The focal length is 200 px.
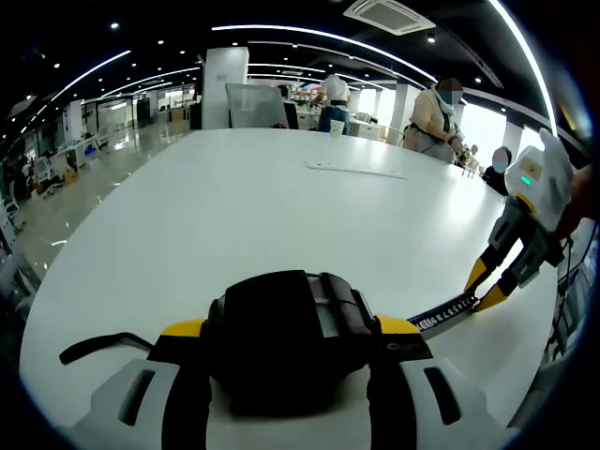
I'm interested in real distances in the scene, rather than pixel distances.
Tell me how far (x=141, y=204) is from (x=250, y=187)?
0.668ft

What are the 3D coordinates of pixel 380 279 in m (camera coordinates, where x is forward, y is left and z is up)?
(0.200, -0.093, -0.054)

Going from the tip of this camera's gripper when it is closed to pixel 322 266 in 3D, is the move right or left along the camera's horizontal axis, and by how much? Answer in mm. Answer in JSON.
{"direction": "right", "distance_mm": 26}

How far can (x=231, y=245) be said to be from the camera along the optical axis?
220 millimetres

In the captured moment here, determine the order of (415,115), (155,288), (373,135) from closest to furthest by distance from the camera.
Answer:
(155,288)
(415,115)
(373,135)

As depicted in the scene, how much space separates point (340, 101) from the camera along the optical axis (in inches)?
76.34

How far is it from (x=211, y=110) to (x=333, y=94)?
106.56 inches

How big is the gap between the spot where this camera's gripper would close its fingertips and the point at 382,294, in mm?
110

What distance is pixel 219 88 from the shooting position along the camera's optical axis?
3.085 m

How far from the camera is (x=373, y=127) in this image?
109.54 inches

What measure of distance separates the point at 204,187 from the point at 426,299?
378 millimetres

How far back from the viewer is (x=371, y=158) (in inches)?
25.10

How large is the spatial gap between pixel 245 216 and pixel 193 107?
4.760 metres

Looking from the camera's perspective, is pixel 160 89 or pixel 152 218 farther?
pixel 160 89

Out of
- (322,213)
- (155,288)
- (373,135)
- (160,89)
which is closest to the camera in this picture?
(155,288)

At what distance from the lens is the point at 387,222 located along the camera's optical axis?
29.9 cm

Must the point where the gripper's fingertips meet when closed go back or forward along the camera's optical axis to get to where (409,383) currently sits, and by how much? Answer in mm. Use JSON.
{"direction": "back", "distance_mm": 71}

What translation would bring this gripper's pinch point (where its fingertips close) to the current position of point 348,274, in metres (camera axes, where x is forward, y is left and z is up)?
(0.088, -0.053, 0.012)

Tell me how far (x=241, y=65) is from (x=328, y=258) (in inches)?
180.77

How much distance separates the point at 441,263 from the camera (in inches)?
9.01

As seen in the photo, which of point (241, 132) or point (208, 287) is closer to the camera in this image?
point (208, 287)

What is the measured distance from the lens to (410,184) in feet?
1.602

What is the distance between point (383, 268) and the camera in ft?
0.703

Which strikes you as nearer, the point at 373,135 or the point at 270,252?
the point at 270,252

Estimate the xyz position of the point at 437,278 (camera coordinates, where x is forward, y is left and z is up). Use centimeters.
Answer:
(20.4, -18.3, -6.3)

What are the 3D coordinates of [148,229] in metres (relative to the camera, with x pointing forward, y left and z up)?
(0.221, 0.202, 0.002)

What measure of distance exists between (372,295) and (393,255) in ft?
0.261
